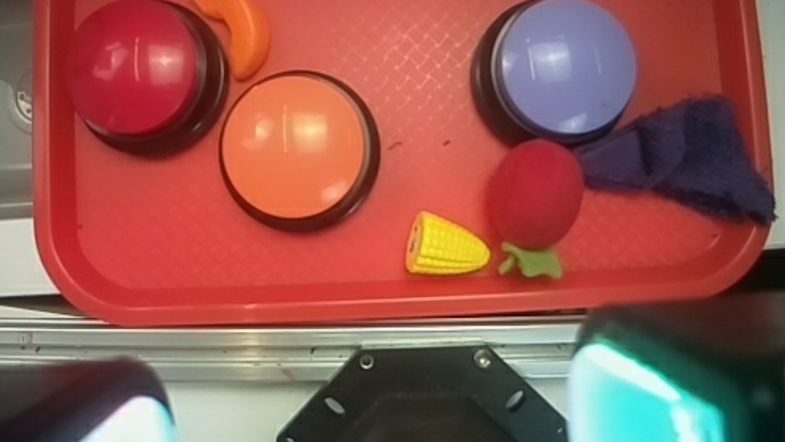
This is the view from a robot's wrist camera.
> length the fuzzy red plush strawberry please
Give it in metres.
0.067 m.
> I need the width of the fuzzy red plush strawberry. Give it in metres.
0.043 m.
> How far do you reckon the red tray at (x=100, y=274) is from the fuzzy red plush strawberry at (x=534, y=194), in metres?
0.238 m.
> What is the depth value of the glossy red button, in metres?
0.258 m.
